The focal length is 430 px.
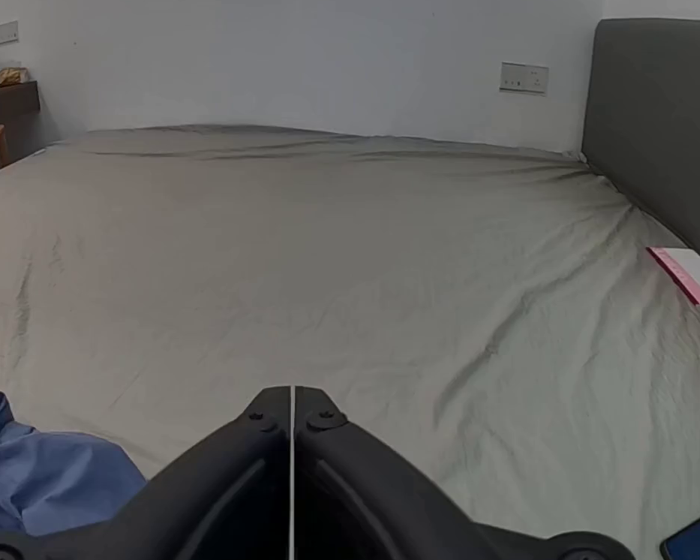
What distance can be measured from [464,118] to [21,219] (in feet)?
4.492

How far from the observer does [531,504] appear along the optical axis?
349mm

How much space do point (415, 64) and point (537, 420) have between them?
3.989ft

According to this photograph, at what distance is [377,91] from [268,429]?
143.0 centimetres

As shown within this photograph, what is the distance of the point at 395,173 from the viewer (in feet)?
3.596

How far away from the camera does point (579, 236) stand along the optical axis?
821 millimetres

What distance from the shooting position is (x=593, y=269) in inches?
27.71

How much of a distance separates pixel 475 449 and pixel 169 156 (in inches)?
45.57

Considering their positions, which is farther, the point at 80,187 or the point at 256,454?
the point at 80,187

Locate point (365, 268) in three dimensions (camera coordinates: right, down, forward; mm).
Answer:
(26, -18, 692)

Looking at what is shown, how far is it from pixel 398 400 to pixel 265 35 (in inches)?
51.13

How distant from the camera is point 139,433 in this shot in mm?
385

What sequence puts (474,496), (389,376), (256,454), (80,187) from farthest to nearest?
(80,187) > (389,376) > (474,496) > (256,454)

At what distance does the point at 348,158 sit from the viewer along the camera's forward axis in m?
1.191

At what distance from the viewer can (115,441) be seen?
1.215ft

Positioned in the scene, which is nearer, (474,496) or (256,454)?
(256,454)

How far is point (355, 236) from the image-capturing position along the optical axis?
780mm

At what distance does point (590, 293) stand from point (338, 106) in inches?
41.90

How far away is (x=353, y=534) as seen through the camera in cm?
7.3

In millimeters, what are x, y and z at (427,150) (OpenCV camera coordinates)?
(250, -399, 1287)

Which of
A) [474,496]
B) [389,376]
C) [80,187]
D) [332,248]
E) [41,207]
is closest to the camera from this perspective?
[474,496]

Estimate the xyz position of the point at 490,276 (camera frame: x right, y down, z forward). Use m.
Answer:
(0.231, -0.001, 0.683)

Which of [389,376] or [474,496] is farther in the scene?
[389,376]
